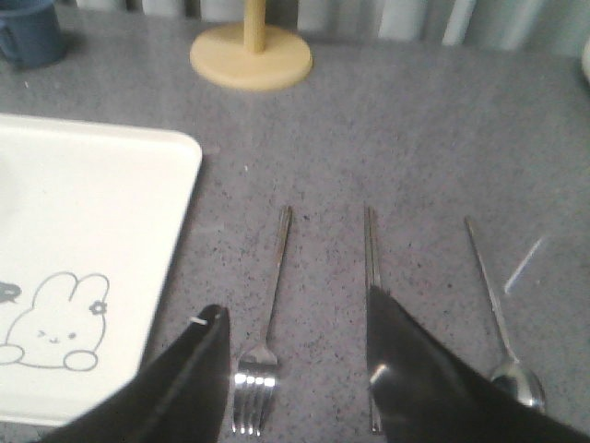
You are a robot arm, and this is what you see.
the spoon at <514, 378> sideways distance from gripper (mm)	142 to the right
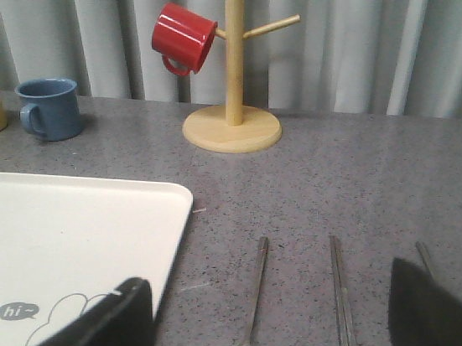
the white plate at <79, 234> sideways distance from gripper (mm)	189 to the left
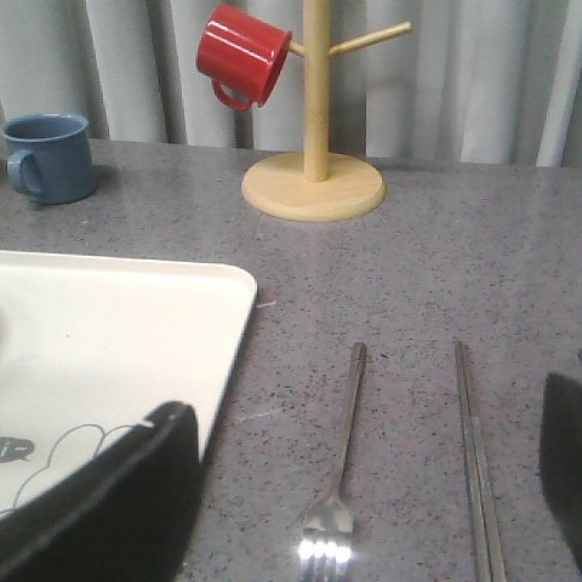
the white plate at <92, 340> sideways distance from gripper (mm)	189 to the left
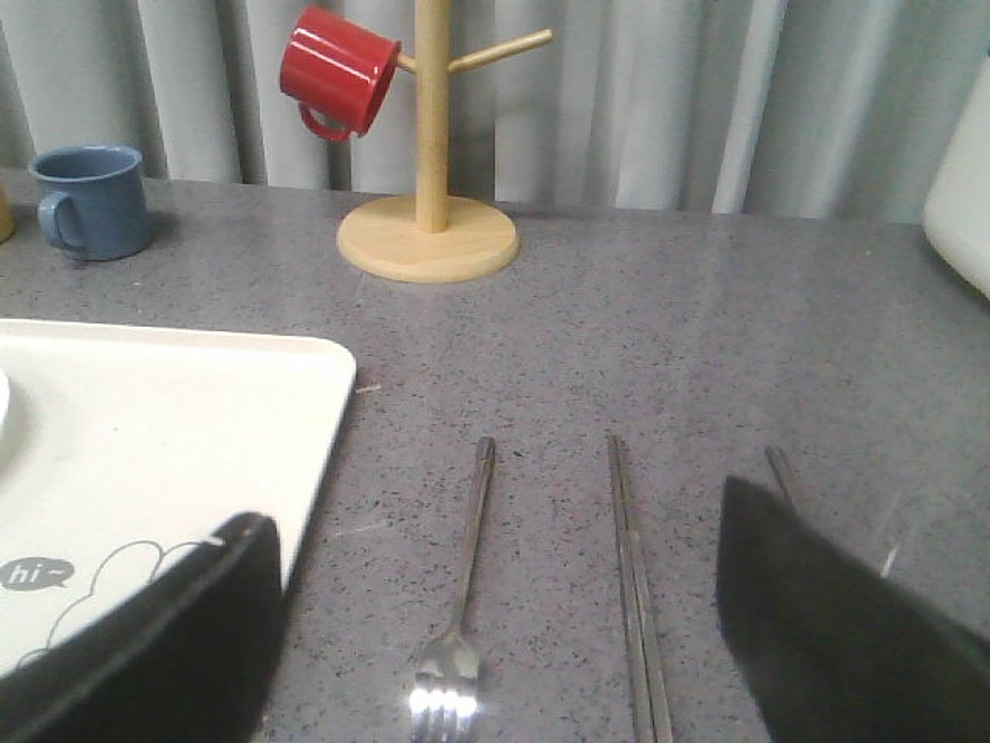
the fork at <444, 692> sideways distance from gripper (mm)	22 to the left
